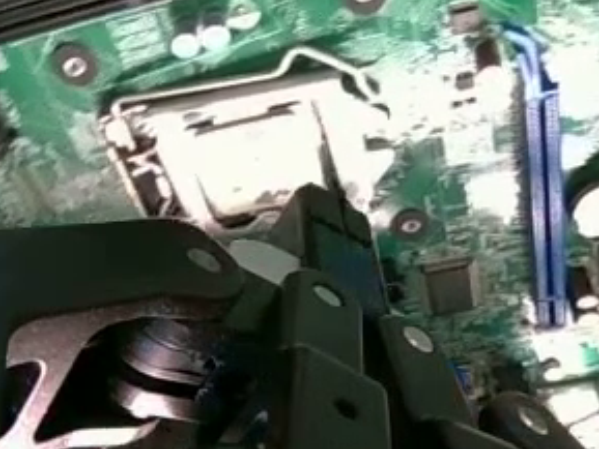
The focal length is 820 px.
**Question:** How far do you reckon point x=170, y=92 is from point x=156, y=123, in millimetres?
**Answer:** approx. 9 millimetres

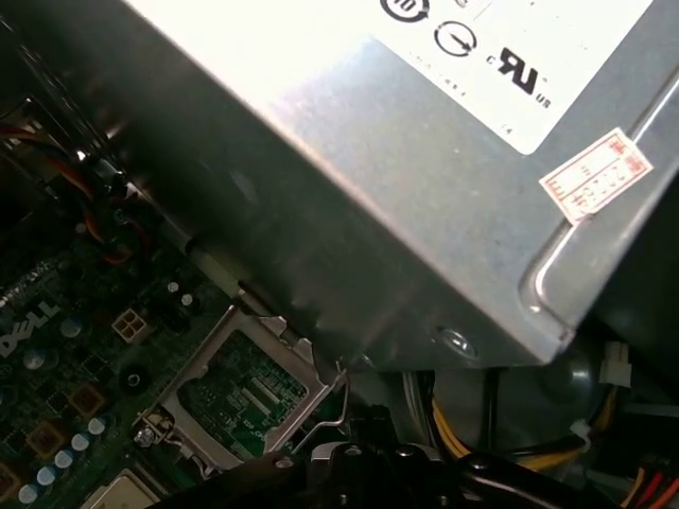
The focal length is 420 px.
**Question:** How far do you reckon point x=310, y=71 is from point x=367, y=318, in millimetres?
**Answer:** approx. 47 millimetres

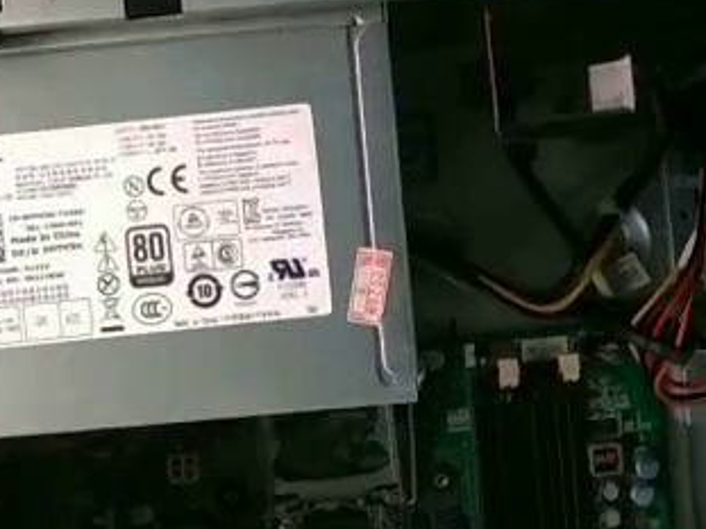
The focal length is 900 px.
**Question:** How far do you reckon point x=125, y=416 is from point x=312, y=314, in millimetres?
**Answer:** approx. 43 millimetres

